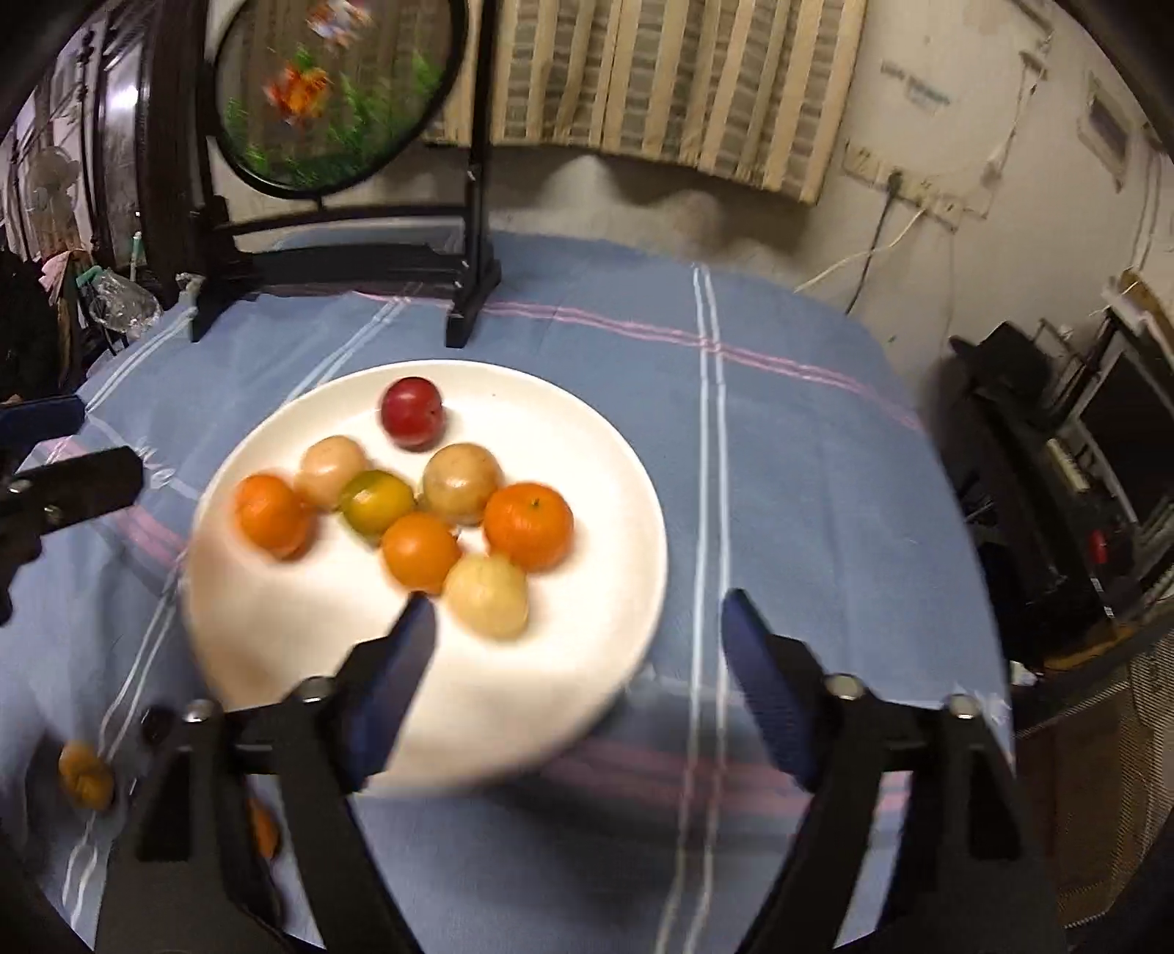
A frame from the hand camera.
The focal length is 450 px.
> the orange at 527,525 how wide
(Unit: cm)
4.3
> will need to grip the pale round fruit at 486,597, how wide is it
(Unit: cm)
3.9
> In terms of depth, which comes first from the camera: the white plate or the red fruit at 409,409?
white plate
